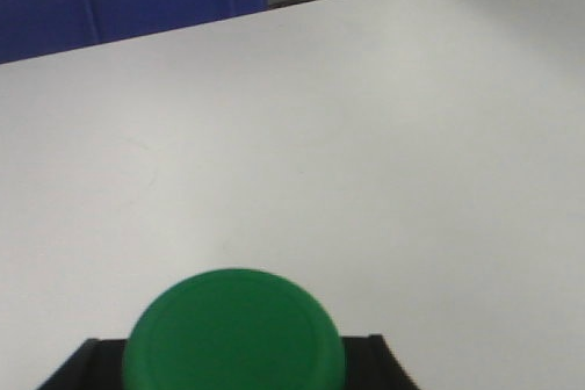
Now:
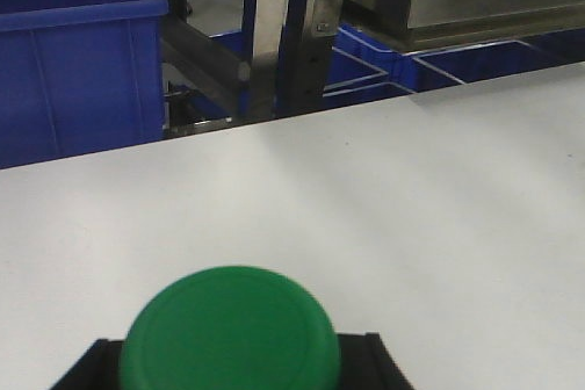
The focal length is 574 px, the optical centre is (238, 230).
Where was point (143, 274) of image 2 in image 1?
[268, 229]
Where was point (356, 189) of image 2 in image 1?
out of view
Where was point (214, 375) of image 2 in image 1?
moved
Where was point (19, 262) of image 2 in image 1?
[10, 216]
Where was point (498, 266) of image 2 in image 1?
out of view
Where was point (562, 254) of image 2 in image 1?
out of view
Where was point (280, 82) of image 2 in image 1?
out of view
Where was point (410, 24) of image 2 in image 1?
out of view
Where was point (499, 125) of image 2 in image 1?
out of view
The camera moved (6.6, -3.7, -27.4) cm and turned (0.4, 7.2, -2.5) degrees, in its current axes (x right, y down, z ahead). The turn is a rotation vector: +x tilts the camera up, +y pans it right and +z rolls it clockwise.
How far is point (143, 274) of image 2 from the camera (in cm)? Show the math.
In image 1: (268, 229)
Lens distortion: small
With the camera's turn undone = (268, 229) rotated by (-0.4, -7.2, 2.5) degrees = (196, 233)
Shift in x = 196 - 143 = 53 px
Pixels from centre = 196 - 238 = -42 px
Depth = (focal length · move right - pixels from centre · move ahead) / shift = (574 · 6.6 - (-42) · (-27.4)) / 53 = (3788.4 - 1150.8) / 53 = 2637.6 / 53 = 49.8 cm
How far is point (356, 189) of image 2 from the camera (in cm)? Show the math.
In image 1: out of view, so can't triangulate
Estimated depth ≈ 60.3 cm
